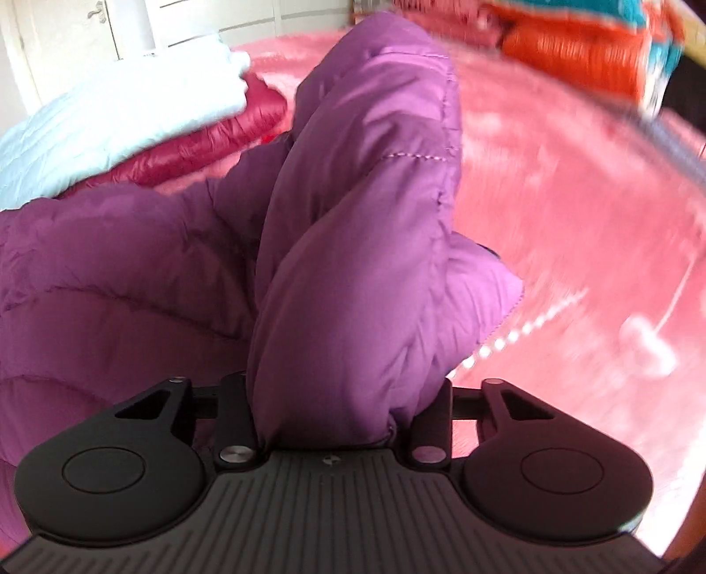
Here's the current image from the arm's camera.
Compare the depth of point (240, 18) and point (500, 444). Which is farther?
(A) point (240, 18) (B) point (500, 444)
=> A
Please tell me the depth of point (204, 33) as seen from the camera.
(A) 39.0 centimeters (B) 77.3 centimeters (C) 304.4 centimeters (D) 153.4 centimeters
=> D
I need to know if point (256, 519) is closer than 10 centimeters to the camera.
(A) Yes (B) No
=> A
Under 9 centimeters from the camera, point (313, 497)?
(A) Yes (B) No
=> A
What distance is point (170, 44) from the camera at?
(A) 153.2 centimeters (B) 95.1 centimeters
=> A
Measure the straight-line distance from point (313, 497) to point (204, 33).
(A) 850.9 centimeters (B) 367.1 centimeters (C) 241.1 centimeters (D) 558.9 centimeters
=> C
